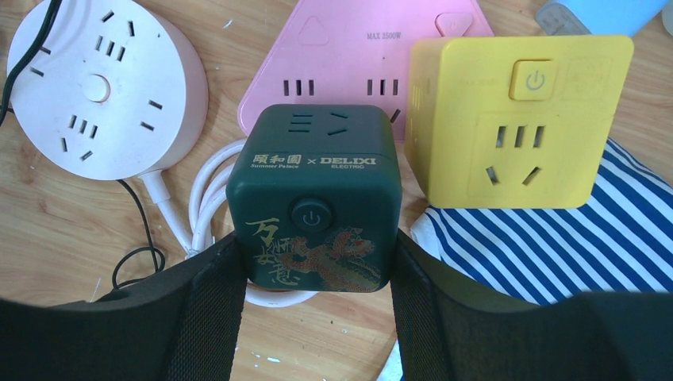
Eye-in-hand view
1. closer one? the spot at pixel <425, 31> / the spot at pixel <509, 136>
the spot at pixel <509, 136>
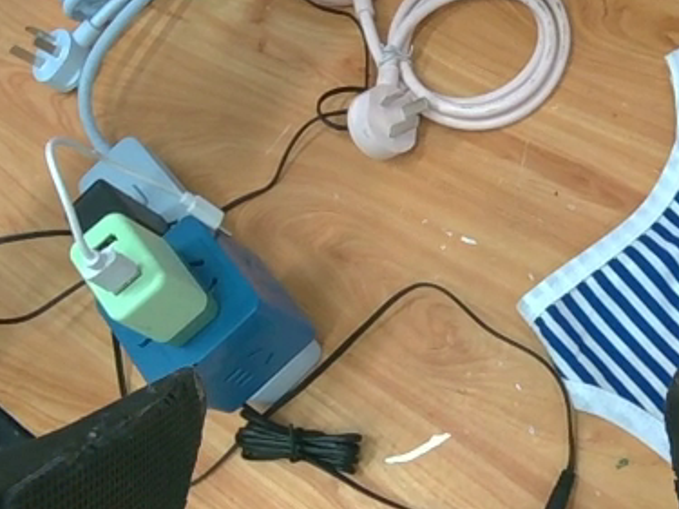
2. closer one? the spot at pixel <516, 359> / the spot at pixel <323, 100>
the spot at pixel <516, 359>
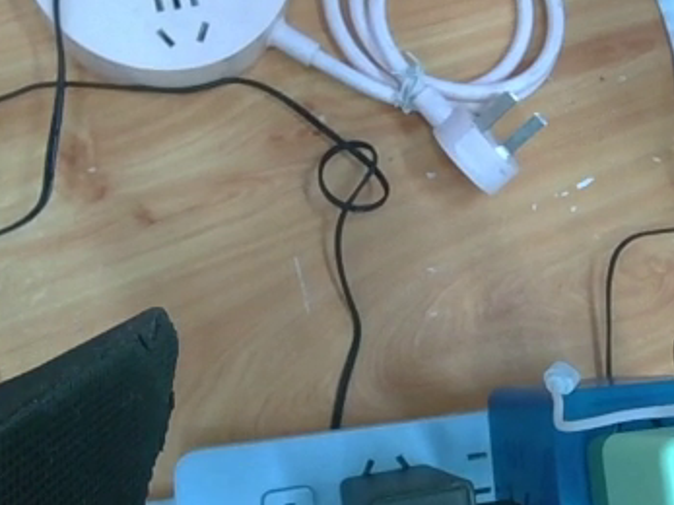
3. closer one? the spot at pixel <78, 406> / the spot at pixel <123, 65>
the spot at pixel <78, 406>
